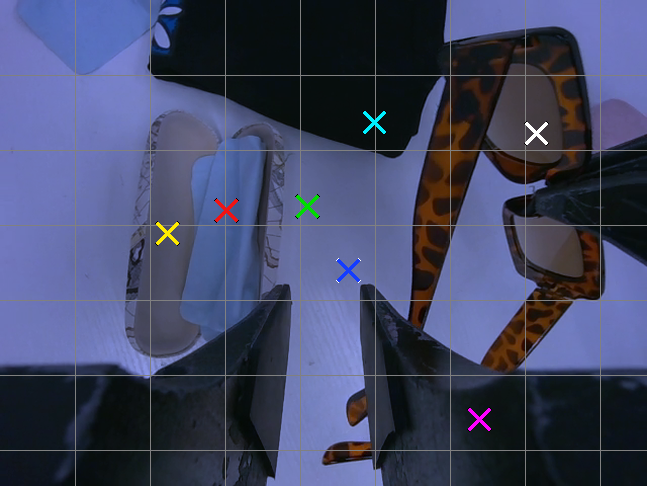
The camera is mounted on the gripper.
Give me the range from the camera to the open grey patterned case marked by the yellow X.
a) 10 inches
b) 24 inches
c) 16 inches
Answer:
a
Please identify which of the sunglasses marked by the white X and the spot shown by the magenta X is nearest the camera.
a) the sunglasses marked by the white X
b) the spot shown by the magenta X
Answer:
b
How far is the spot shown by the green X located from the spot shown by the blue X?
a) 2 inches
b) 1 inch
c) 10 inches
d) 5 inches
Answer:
a
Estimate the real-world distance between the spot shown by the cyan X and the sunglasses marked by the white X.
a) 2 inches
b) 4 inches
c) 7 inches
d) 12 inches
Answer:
c
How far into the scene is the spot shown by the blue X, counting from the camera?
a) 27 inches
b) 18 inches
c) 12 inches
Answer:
c
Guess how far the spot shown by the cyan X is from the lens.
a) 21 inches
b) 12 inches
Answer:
b
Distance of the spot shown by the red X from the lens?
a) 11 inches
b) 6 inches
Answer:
a
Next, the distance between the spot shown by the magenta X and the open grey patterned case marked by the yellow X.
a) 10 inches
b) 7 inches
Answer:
a
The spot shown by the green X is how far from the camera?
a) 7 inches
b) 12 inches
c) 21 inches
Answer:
b
